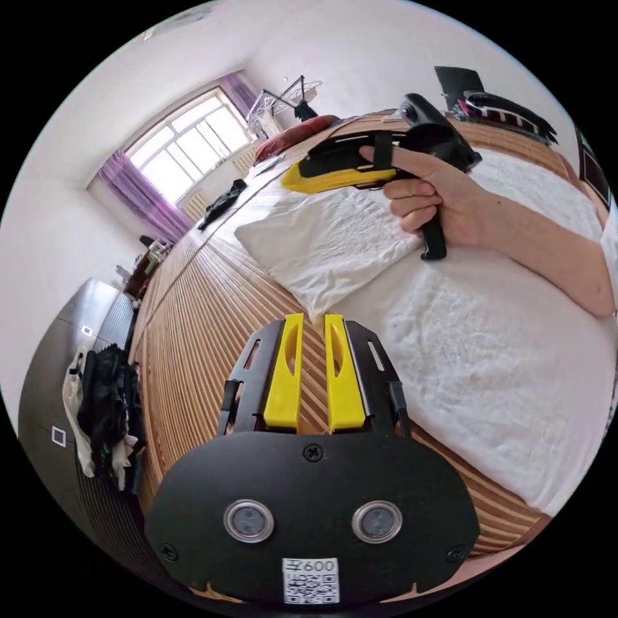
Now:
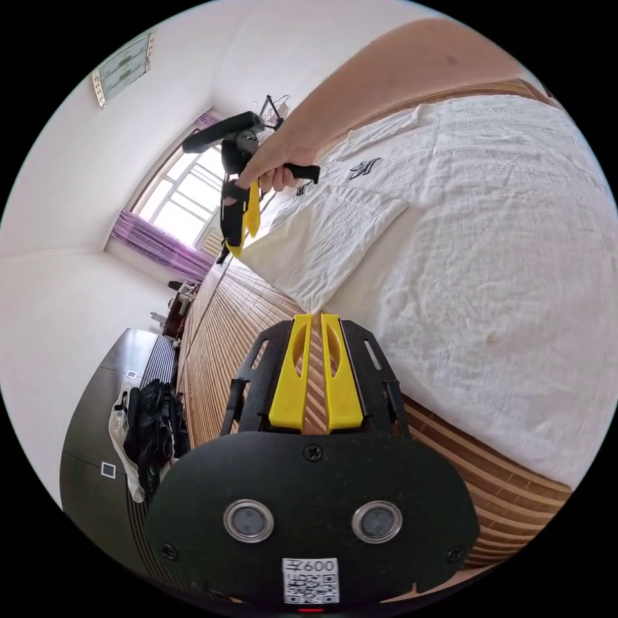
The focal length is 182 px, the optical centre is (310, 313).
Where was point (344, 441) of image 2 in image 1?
on the gripper
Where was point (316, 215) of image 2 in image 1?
[327, 214]
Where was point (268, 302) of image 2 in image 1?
[256, 289]
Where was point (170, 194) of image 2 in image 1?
[168, 144]
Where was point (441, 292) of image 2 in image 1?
[441, 329]
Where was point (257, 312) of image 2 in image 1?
[241, 296]
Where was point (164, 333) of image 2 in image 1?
[125, 291]
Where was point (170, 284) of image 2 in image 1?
[142, 238]
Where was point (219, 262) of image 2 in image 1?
[201, 228]
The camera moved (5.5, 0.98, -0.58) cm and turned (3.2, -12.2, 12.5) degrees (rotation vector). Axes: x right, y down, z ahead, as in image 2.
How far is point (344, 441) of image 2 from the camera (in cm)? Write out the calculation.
Same point in image 1: it moves with the camera, so can't triangulate
Depth ≈ 5.0 cm
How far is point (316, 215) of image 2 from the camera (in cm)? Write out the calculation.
Same point in image 1: (327, 214)
Lens distortion: too large to triangulate
Depth ≈ 36.2 cm
